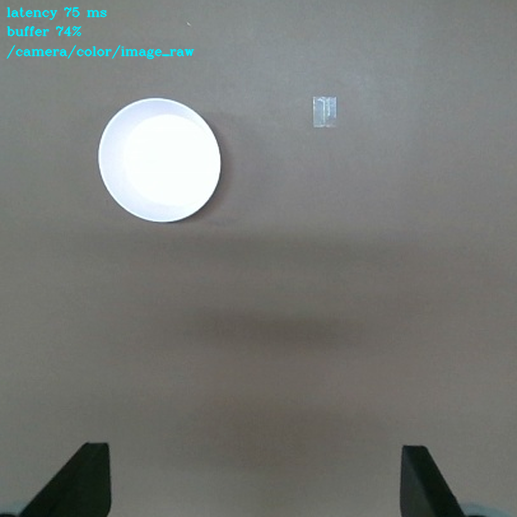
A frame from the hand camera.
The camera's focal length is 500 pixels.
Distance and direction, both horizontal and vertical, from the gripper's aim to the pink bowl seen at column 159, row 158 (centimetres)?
12.8 left, 14.6 up

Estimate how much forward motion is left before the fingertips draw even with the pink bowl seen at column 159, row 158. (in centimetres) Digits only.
37.3

